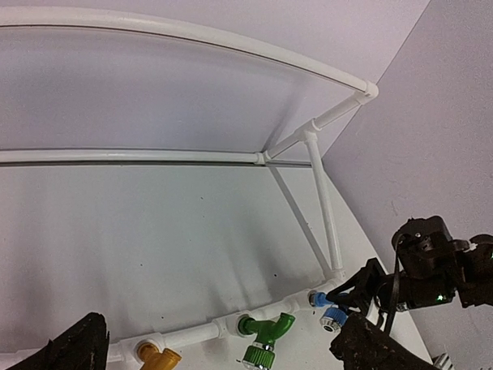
<question>Suppose the picture is drawn on a screen starting at its bottom row. Which shows up first, the green plastic faucet at x=259, y=356 or the pipe at x=34, y=14? Format: JSON</question>
<answer>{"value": "the green plastic faucet"}</answer>
<question>Does `assert z(the pipe at x=34, y=14) <= z(the green plastic faucet at x=259, y=356)` pass, with z the distance along the camera's optical axis? Format: JSON</question>
<answer>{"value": "yes"}</answer>
<question>Suppose the robot spins its wrist half a turn around the camera's viewing axis. Would the pipe at x=34, y=14 then appear right or left of the green plastic faucet at x=259, y=356? Format: JSON</question>
<answer>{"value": "right"}</answer>
<question>If the arm must approach the pipe at x=34, y=14 from the side without crossing over the green plastic faucet at x=259, y=356 in the image, should it come from the right or left? Format: JSON</question>
<answer>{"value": "left"}</answer>
<question>If fog creeps into the image from the bottom edge, which of the pipe at x=34, y=14 or the green plastic faucet at x=259, y=356 is swallowed first? Format: JSON</question>
<answer>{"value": "the green plastic faucet"}</answer>
